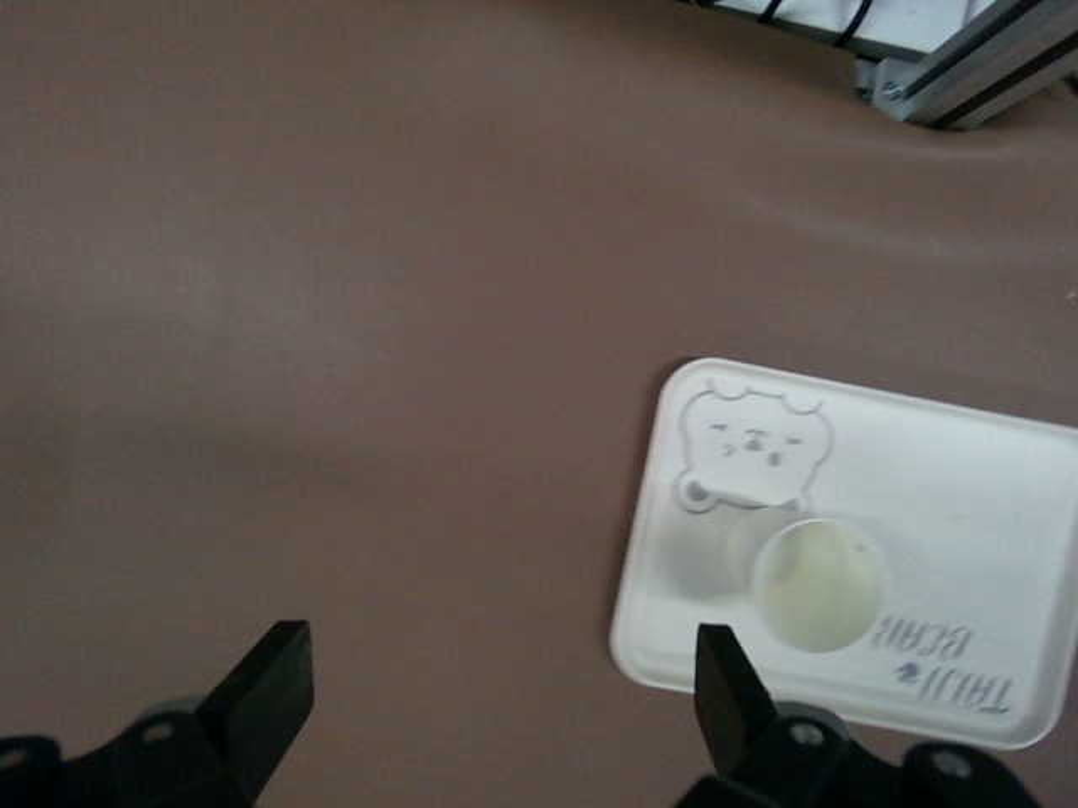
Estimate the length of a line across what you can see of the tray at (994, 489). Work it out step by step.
Physical size ≈ 21.7 cm
Edge pixels: (829, 708), (891, 394)
Apparent size = √((891 - 829)² + (708 - 394)²) = 320 px
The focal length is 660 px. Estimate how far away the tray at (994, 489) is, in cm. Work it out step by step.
Depth = focal length · physical size / apparent size = 660 · 21.7 / 320 = 44.8 cm
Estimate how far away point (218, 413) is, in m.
0.429
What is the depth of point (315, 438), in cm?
43.0
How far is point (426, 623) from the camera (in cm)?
43.8
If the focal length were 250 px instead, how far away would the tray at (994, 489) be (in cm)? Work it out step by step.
Depth = focal length · physical size / apparent size = 250 · 21.7 / 320 = 17.0 cm
